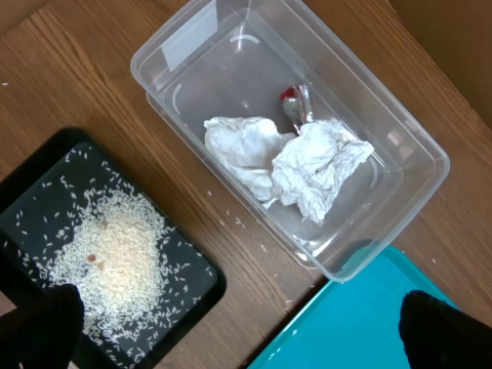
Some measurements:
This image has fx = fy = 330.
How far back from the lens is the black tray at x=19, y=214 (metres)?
I'd estimate 0.404 m.

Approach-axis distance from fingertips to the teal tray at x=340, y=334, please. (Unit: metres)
Around 0.230 m to go.

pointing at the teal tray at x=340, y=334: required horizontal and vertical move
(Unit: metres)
0.127 m to the right and 0.290 m down should do it.

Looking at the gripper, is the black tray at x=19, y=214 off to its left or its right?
It's left for the black tray at x=19, y=214.

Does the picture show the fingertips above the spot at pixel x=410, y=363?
Yes.

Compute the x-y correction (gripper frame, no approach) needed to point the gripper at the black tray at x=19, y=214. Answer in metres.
The in-plane displacement from the gripper axis to the black tray at x=19, y=214 amounts to 0.273 m to the left and 0.137 m down.

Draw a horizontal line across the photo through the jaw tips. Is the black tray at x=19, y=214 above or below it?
In the photo, the black tray at x=19, y=214 is above the jaw tips.

